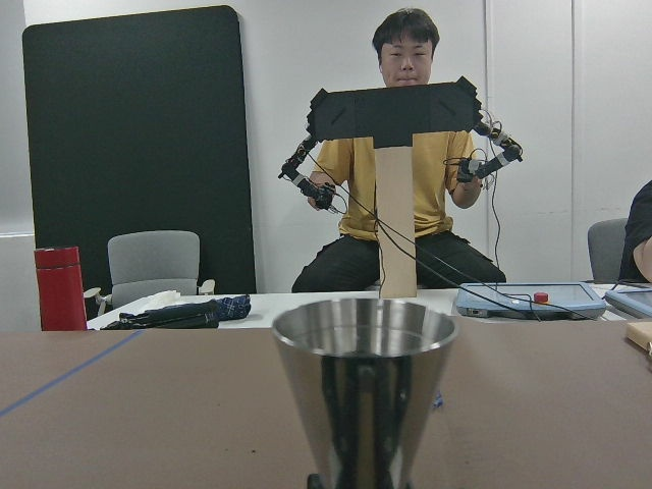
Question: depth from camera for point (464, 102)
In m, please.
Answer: 1.18

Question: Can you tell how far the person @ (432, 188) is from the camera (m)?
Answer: 1.62

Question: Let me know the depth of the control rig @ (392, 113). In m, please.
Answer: 1.20

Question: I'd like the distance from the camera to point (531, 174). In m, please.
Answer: 2.43

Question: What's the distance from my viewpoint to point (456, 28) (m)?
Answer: 2.37

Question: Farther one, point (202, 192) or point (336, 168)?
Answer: point (202, 192)

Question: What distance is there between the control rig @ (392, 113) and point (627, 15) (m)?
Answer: 1.87

